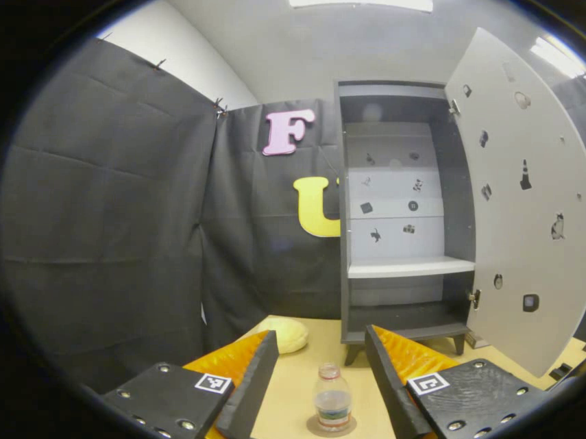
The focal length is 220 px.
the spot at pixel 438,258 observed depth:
64.8 cm.
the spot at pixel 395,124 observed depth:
84.6 cm.
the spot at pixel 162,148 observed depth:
95.5 cm.
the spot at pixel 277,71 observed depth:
221.2 cm.
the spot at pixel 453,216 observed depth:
62.6 cm.
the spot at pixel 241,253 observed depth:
111.8 cm.
